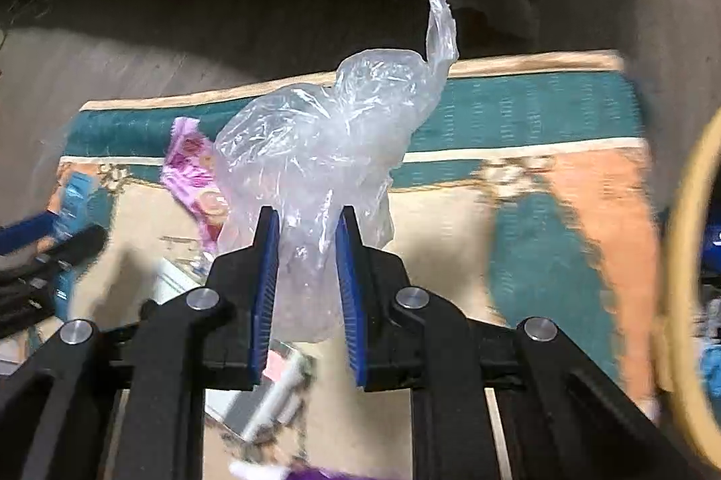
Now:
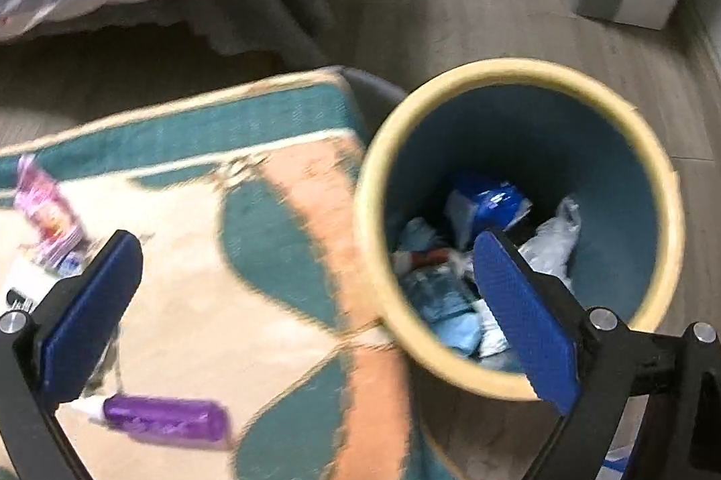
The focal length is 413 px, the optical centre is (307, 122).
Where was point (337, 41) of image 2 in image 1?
[547, 11]
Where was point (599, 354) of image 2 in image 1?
on the gripper
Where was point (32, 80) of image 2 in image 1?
[171, 16]
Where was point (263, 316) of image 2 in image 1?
hidden
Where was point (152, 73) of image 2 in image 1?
[324, 19]
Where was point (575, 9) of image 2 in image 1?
out of view
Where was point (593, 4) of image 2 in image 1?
out of view
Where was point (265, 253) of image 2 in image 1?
[547, 299]
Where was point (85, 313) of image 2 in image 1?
on the gripper
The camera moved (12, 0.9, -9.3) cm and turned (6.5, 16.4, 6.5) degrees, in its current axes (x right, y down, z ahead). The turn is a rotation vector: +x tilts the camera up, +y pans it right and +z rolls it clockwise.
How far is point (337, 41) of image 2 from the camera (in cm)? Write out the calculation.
In image 1: (547, 11)
Lens distortion: too large to triangulate
Depth: about 72.4 cm
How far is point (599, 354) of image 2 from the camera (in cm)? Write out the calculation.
In image 1: it moves with the camera, so can't triangulate
Depth: about 5.4 cm
